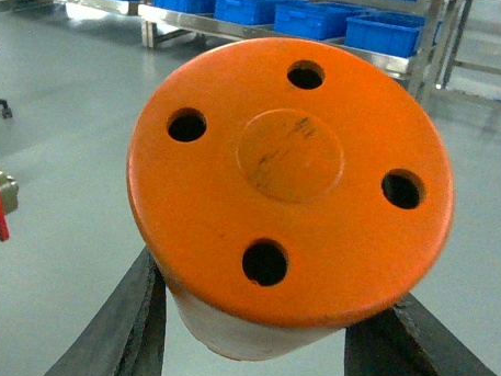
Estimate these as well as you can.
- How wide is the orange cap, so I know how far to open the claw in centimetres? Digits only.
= 4.7
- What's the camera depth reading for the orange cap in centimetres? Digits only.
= 6.2
